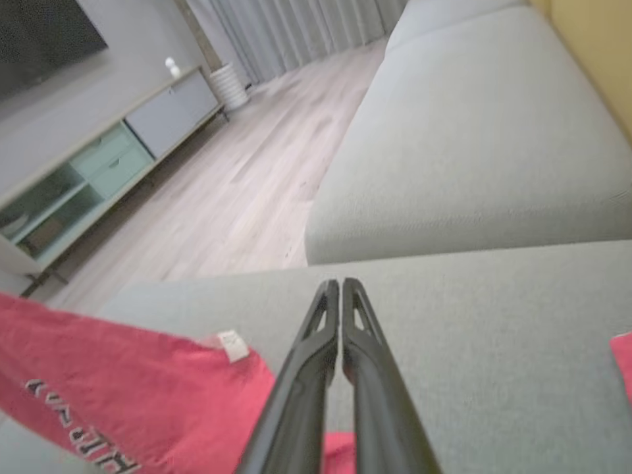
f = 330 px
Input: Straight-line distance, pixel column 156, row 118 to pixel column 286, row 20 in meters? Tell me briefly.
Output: About 1.82 meters apart.
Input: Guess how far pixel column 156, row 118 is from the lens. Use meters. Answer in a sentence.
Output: That's 2.40 meters.
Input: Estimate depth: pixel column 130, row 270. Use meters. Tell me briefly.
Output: Maybe 1.62 meters.
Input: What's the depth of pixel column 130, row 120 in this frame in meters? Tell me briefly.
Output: 2.23 meters.
